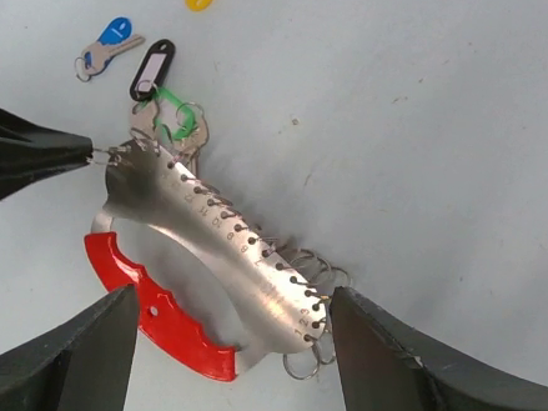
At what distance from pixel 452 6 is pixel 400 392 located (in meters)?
0.25

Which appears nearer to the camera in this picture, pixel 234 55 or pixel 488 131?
pixel 488 131

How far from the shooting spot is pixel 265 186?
0.29m

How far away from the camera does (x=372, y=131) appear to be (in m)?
0.28

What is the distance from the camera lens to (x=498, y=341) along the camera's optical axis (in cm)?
23.1

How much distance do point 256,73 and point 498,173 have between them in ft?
0.49

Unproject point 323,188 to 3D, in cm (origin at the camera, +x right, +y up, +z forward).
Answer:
(2.7, 0.9, 27.7)

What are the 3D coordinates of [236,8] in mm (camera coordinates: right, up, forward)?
(-25, 128, 326)

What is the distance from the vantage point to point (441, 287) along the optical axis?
0.24 m

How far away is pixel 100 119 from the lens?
344 millimetres

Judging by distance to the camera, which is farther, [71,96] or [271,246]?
[71,96]

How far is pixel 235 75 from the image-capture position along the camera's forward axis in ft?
1.03

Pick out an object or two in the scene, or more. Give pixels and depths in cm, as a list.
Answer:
- green key (172,114): 32.0 cm

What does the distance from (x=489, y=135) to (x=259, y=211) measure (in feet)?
0.42

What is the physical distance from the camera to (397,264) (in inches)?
10.00

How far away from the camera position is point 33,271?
334 mm

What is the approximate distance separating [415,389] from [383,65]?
232mm

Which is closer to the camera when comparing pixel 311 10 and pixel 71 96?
pixel 311 10
